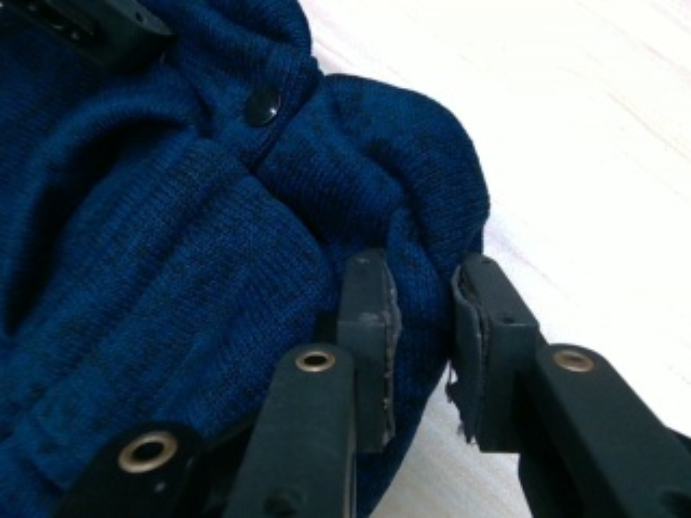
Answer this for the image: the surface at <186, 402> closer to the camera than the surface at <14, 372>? Yes.
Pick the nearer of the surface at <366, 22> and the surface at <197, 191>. The surface at <197, 191>.
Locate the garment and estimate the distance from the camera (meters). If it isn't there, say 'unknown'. <134, 249>, 0.104 metres
